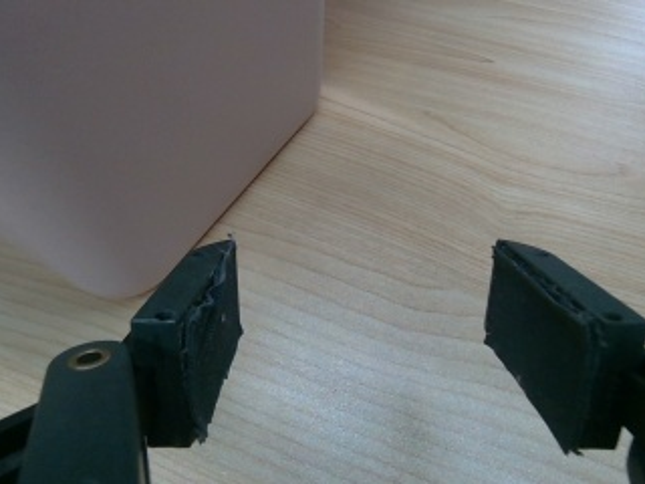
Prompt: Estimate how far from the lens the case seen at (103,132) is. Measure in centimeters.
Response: 11.5

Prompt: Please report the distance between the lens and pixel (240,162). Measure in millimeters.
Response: 179

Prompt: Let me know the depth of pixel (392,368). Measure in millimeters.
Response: 151

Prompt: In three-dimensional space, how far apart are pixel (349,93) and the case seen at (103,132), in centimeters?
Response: 14.4

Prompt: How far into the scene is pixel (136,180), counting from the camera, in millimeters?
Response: 133

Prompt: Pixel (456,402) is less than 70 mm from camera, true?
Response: Nope.

